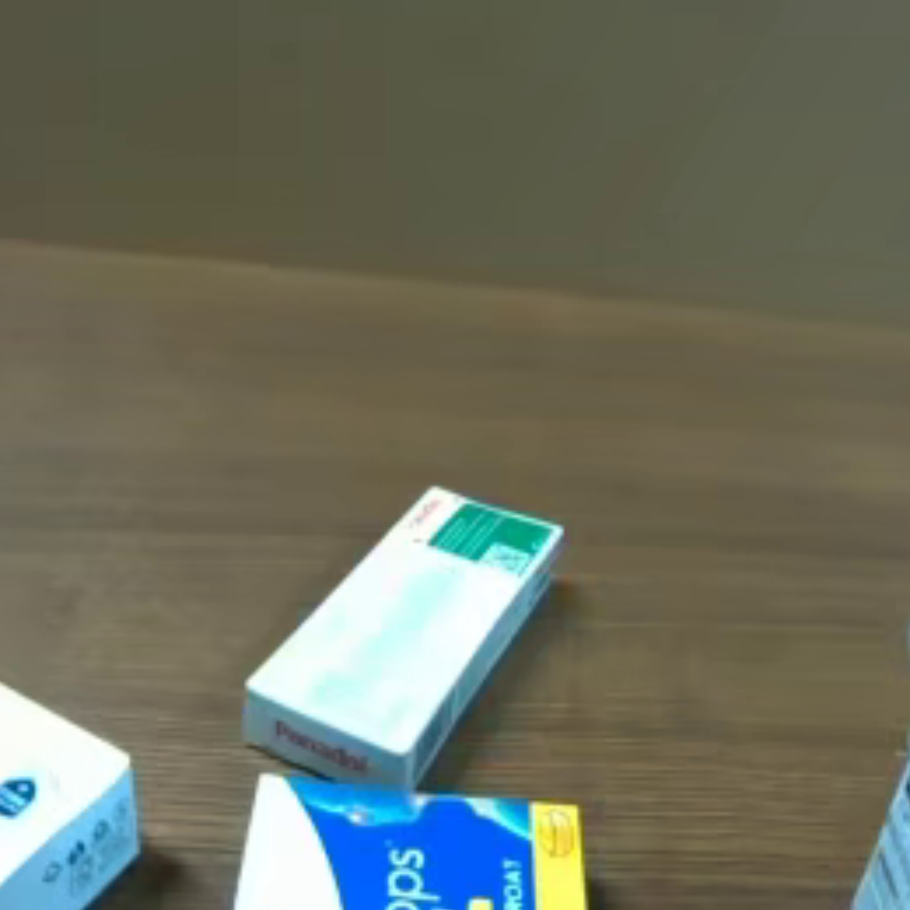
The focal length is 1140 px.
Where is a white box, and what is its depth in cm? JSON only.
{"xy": [358, 698], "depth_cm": 30.5}
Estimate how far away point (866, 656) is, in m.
0.39
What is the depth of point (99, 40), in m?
0.54
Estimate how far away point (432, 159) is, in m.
0.58
